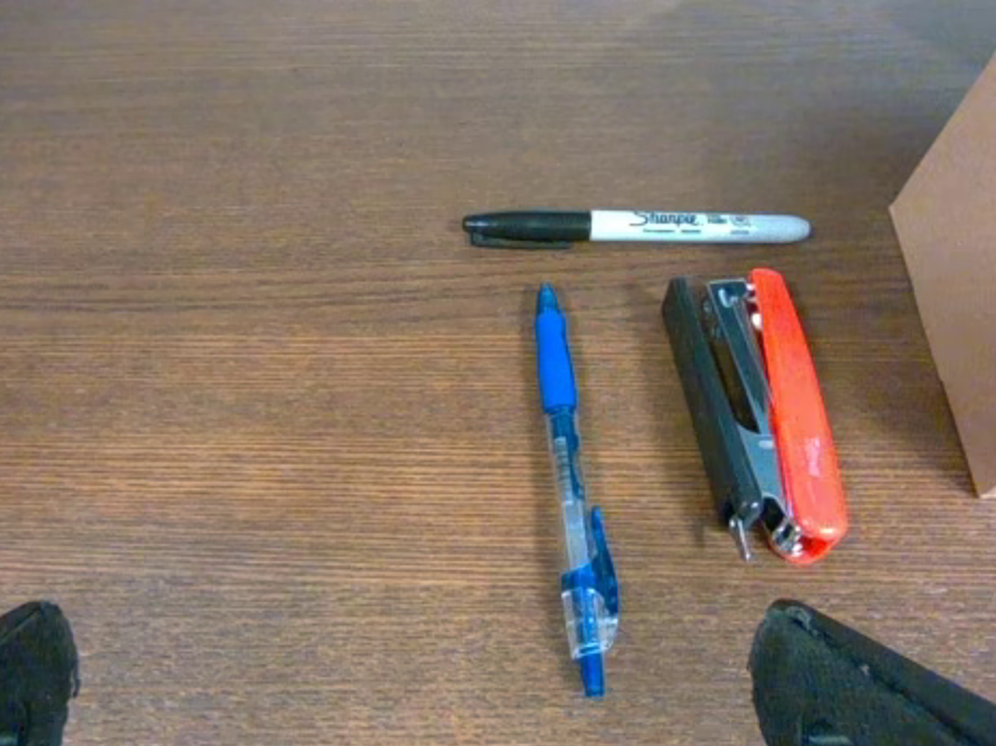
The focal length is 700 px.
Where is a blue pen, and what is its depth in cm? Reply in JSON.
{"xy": [588, 579], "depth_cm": 20.0}
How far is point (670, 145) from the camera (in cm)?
31.8
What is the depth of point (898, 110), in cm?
32.5
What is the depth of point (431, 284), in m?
0.277
